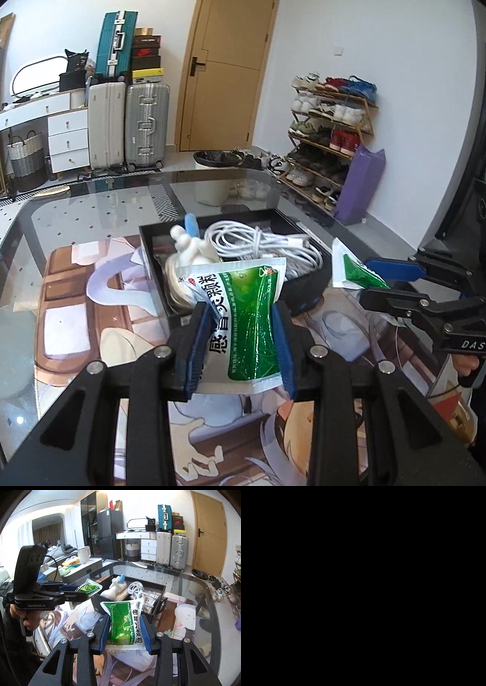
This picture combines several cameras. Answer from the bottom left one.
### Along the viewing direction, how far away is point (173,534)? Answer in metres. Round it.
~1.4 metres

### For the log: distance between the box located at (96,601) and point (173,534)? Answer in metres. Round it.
~2.0 metres

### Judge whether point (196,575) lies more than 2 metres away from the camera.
nope

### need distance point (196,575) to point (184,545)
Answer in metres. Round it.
~0.9 metres

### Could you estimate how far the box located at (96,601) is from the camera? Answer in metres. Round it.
~0.2 metres

